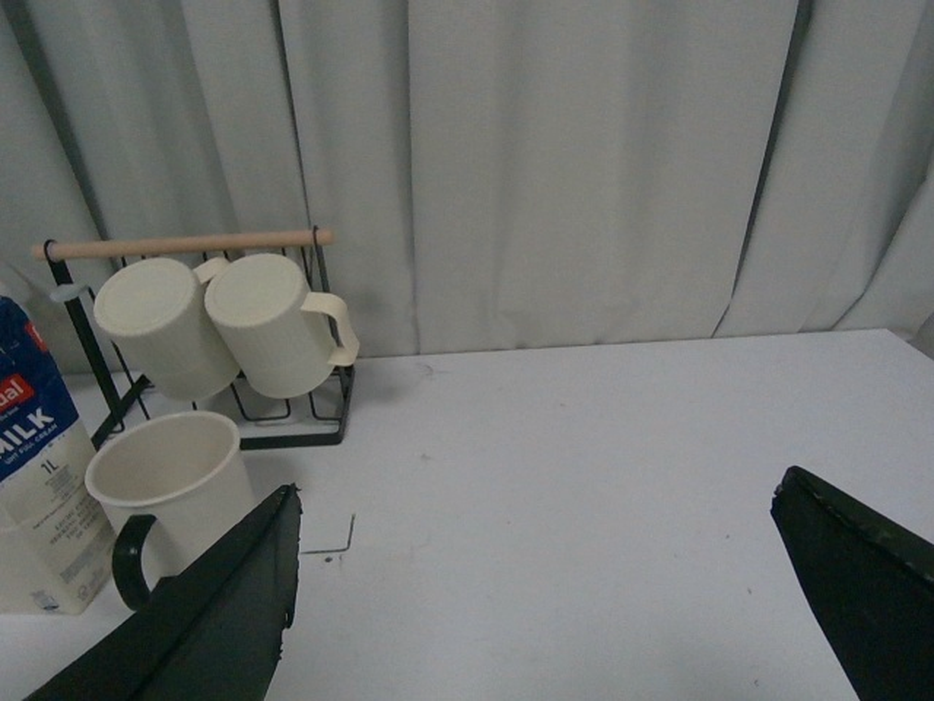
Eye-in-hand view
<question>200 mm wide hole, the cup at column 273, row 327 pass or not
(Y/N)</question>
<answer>Y</answer>
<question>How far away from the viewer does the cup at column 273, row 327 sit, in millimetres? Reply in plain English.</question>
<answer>Its depth is about 421 mm.</answer>
